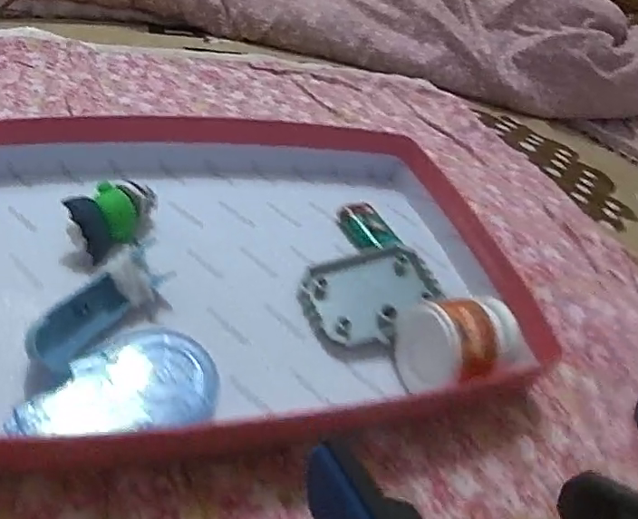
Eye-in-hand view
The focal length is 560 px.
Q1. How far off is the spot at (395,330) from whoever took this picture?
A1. around 247 millimeters

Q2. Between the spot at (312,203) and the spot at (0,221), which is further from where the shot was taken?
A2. the spot at (312,203)

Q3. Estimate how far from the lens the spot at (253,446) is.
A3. around 183 millimeters

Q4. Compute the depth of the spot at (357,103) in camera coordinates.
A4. around 537 millimeters

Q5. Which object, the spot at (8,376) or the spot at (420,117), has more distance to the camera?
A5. the spot at (420,117)

